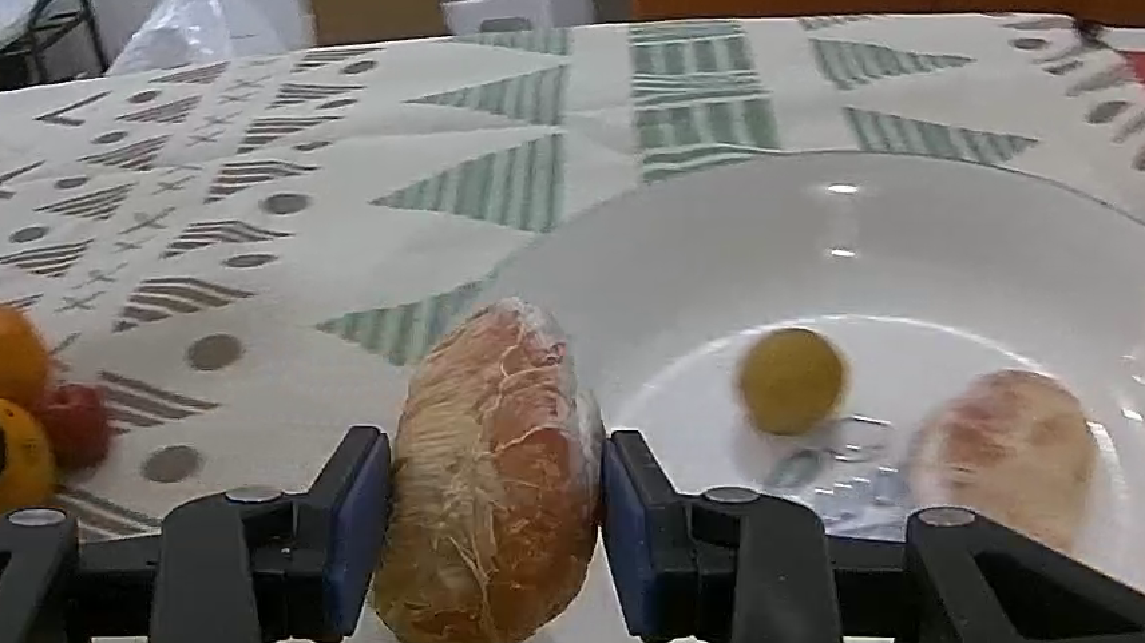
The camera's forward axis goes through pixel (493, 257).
Write the position of the peeled segment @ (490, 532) relative to the camera as x, y, z, in m, using the axes x forward, y right, z up.
(0.122, -0.001, -0.040)
